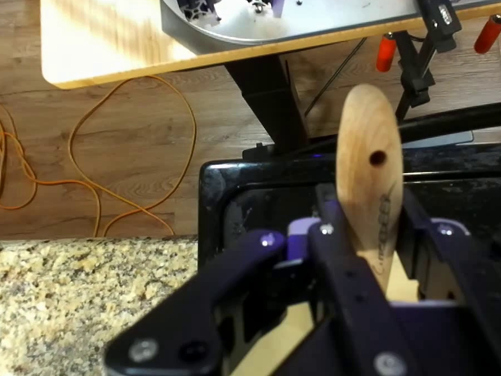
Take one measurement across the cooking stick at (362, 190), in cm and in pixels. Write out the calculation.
Actual size: about 2.3 cm
Edge pixels: (336, 190), (403, 190)
Size in pixels = 403 - 336 = 67 px
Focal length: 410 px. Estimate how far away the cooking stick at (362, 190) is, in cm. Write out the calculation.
Depth = focal length * actual size / size in pixels = 410 * 2.3 / 67 = 14.1 cm
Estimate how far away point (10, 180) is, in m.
1.39
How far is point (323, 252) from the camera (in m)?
0.11
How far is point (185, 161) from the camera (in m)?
1.33
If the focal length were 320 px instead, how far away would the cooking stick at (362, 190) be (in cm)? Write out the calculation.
Depth = focal length * actual size / size in pixels = 320 * 2.3 / 67 = 11.0 cm
